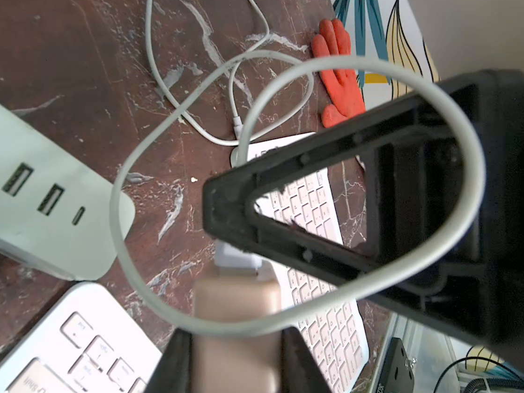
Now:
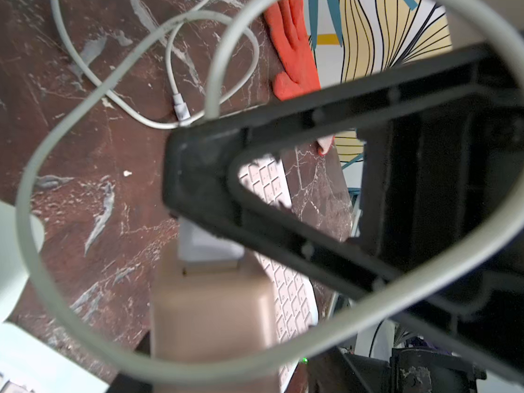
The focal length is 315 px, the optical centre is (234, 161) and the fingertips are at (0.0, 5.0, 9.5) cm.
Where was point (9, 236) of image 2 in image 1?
[107, 215]
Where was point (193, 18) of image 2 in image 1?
[251, 57]
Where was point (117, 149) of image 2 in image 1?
[187, 158]
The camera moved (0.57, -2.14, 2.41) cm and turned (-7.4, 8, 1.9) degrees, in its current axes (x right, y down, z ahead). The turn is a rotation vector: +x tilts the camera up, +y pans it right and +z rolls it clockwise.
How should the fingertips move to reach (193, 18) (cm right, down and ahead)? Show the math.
Same point in image 1: (251, 57)
Lens distortion: small, but non-square pixels can throw off triangulation
Depth by eye ≈ 24.9 cm
Right of the camera ≈ -3.2 cm
Down from the camera ≈ -10.5 cm
From the fingertips = (right, down, depth) - fingertips = (-3.2, -10.5, 24.9) - (0.0, 5.0, 9.5) = (-3.2, -15.5, 15.4) cm
Between the fingers? no
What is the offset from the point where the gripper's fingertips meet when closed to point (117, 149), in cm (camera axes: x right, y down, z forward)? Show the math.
Same point in image 1: (187, 158)
Lens distortion: small
With the camera's turn undone = (187, 158) rotated by (7.4, -8, -1.9) degrees = (139, 119)
Parallax in y = 119 - 149 = -30 px
Pixels from centre = 119 - 161 = -42 px
Depth = (focal length × move down - pixels from centre × move ahead) / parallax = (315 × (-2.14) - (-42) × 2.41) / (-30) = (-674.1 - (-101.22)) / (-30) = -572.88 / (-30) = 19.1 cm
Right of the camera = (x - centre x) × depth / focal length = (117 - 234) × 19.1 / 315 = -7.1 cm
Down from the camera = (y - centre y) × depth / focal length = (149 - 161) × 19.1 / 315 = -0.7 cm
From the fingertips = (right, down, depth) - fingertips = (-7.1, -0.7, 19.1) - (0.0, 5.0, 9.5) = (-7.1, -5.7, 9.6) cm
Between the fingers? no
